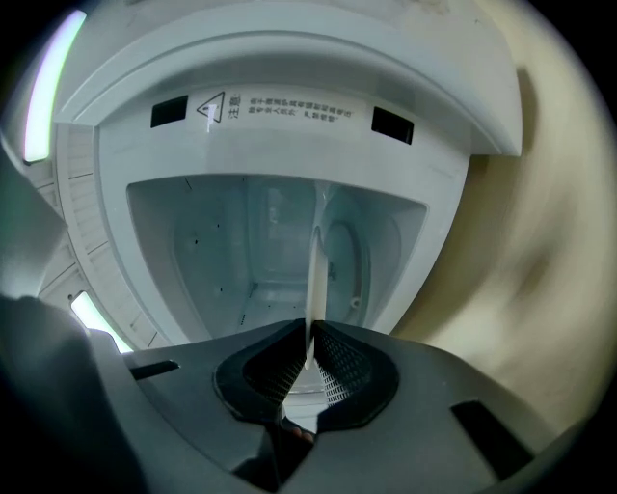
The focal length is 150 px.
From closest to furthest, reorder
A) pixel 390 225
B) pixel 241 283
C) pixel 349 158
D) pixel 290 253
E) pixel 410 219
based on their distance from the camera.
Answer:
1. pixel 349 158
2. pixel 410 219
3. pixel 390 225
4. pixel 241 283
5. pixel 290 253

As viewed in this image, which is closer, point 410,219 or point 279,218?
point 410,219

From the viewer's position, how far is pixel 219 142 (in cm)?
5.0

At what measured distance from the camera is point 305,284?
41.0 centimetres

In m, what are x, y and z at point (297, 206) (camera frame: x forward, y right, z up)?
(0.337, -0.028, 0.088)

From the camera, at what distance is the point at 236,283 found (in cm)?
29.8

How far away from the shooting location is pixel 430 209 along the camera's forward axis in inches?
2.96

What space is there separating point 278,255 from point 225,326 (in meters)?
0.22

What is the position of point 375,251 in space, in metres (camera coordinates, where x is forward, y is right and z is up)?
(0.133, 0.064, -0.007)

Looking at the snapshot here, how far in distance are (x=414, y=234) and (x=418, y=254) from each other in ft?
0.05

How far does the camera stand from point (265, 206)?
0.33 metres

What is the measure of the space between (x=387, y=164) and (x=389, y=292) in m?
0.10

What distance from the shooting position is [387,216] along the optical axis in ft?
0.38

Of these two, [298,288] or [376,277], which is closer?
[376,277]

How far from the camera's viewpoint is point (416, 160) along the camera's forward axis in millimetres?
62

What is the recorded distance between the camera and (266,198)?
31.6 centimetres

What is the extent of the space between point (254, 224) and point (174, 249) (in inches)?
9.46
